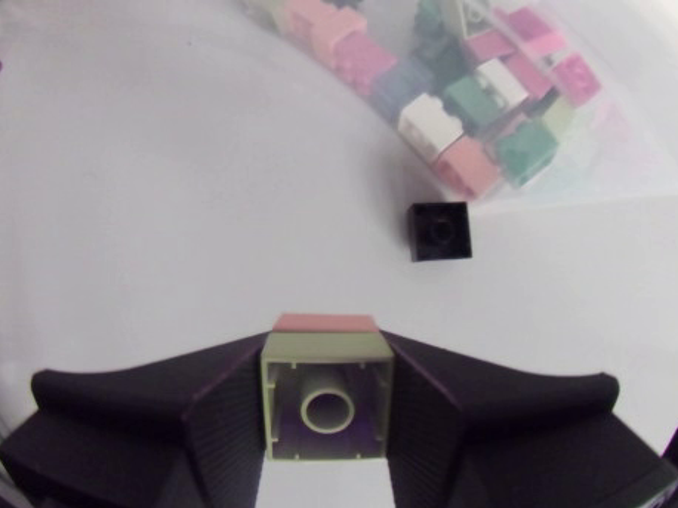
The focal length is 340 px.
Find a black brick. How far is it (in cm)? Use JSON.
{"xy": [440, 231], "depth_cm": 17.7}
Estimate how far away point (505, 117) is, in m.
0.168
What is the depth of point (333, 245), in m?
0.199
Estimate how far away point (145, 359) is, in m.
0.200
